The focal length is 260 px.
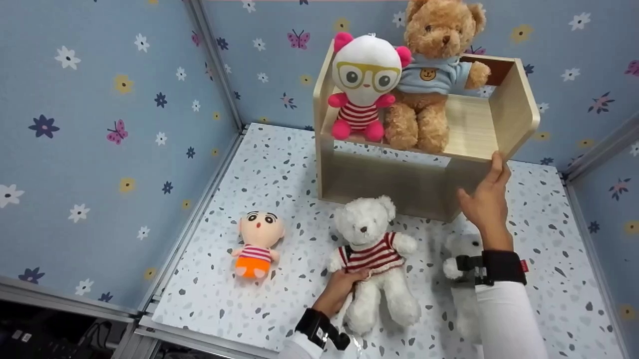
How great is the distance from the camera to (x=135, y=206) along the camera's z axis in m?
0.641

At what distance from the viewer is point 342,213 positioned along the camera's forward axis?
0.648 metres

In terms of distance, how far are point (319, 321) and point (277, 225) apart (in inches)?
10.39

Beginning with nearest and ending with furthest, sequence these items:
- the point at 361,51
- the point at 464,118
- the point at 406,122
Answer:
the point at 361,51, the point at 406,122, the point at 464,118

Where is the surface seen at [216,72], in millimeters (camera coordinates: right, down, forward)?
(-353, -355, 841)

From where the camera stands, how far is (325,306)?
576mm

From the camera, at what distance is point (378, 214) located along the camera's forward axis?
63.4cm

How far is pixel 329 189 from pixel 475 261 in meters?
0.463

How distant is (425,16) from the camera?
47.4 centimetres

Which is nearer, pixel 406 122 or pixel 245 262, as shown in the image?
pixel 406 122

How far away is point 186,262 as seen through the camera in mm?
723

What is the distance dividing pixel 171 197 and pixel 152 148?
0.524ft

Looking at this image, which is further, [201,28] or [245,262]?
[201,28]

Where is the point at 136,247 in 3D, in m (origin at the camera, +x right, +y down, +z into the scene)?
(-0.482, 0.165, 0.665)

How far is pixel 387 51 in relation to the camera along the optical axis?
0.454m

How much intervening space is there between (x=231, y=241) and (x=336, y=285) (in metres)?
0.337

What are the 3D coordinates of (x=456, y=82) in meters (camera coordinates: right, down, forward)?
(0.264, -0.204, 0.536)

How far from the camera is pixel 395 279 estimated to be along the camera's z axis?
0.601 m

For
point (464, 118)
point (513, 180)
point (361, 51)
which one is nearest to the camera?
point (361, 51)

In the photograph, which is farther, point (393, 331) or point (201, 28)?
point (201, 28)

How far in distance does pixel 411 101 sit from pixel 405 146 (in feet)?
0.348

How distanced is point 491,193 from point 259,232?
1.751 feet

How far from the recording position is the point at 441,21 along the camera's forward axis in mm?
464
